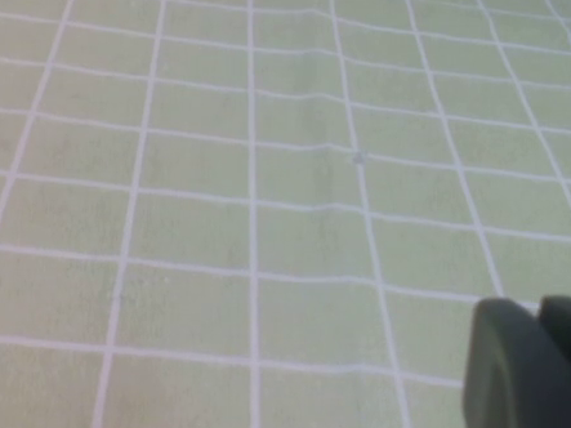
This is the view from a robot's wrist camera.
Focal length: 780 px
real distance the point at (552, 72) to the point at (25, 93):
0.30 m
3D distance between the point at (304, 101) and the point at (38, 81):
0.13 m
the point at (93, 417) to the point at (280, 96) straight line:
0.21 m
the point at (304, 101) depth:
0.40 m
